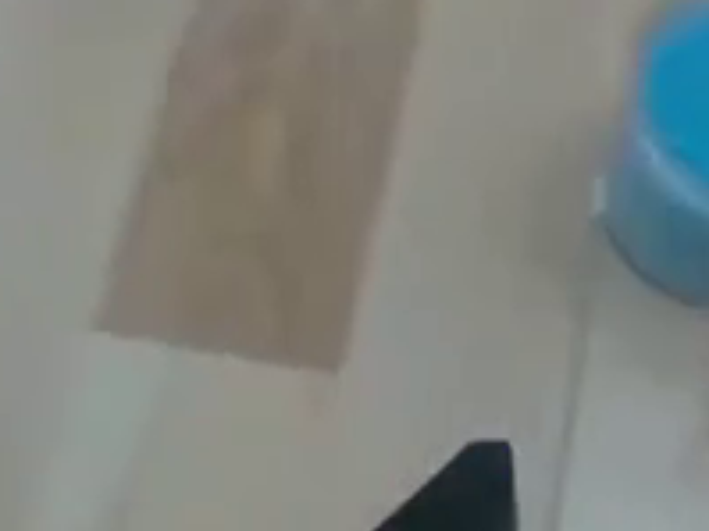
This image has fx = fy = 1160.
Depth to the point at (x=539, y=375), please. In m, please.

0.211 metres

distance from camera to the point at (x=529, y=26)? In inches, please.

9.5 inches

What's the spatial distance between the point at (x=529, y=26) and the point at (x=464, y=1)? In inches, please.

0.6 inches

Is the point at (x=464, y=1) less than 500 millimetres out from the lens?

yep

